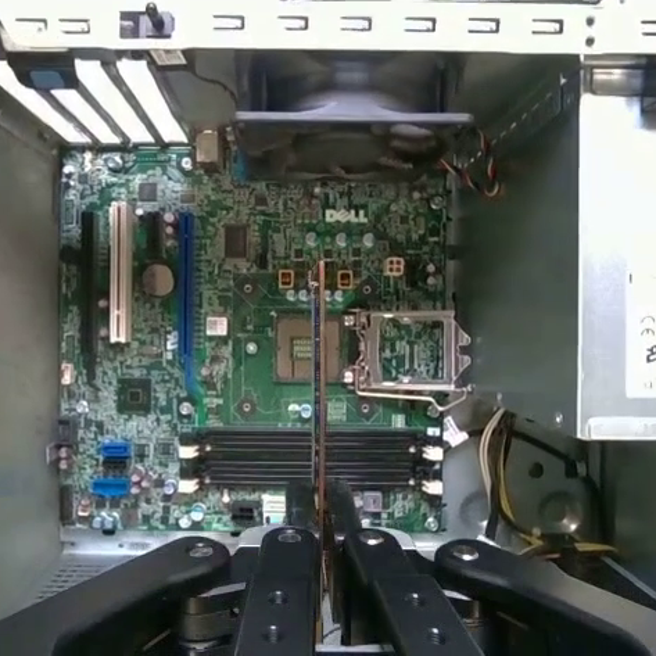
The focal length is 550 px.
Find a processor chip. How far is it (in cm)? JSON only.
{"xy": [293, 329], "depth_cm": 34.6}
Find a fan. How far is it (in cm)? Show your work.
Pixel: (357, 115)
Opposite edges: (236, 116), (469, 116)
Size in the image = 469 - 236 = 233 px
Actual size: about 8.7 cm
Depth = focal length * actual size / size in the image = 550 * 8.7 / 233 = 20.5 cm
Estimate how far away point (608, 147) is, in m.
0.204
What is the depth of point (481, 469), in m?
0.357
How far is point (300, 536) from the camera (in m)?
0.122
